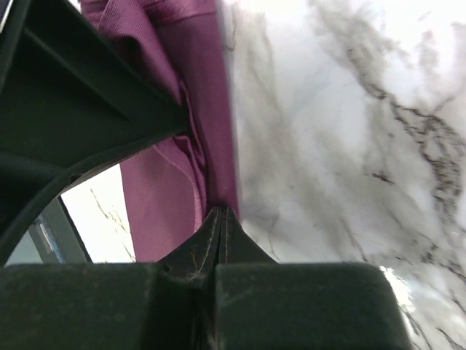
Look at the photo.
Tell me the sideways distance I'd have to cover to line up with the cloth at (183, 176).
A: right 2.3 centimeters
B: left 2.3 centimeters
B: left 2.3 centimeters
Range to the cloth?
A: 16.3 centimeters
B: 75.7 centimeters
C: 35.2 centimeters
A: 16.3 centimeters
